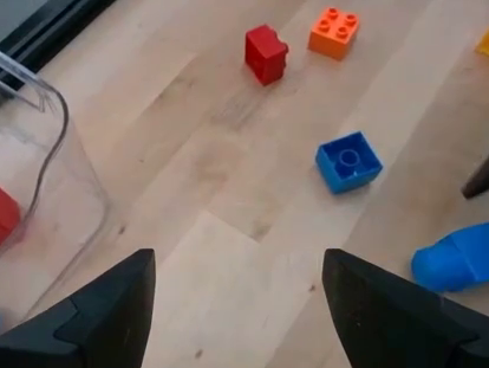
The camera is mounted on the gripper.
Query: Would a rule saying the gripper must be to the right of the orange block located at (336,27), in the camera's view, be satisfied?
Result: no
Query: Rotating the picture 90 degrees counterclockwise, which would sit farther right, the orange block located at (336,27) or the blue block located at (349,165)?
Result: the blue block
